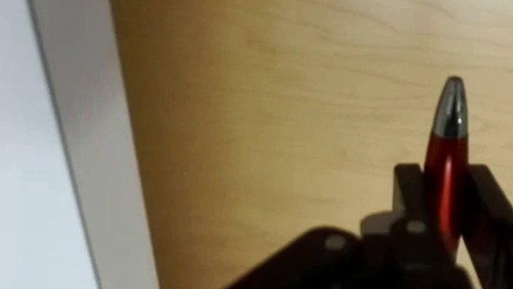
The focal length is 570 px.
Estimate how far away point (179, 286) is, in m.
0.422
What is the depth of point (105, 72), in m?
0.183
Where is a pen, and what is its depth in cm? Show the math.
Position in the image: (447, 158)
Edge pixels: (424, 161), (467, 165)
Size in pixels = √((467 − 424)² + (165 − 161)²) = 43 px
Physical size ≈ 1.2 cm
Depth = focal length × physical size / size in pixels = 570 × 1.2 / 43 = 15.9 cm
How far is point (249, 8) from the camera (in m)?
0.305
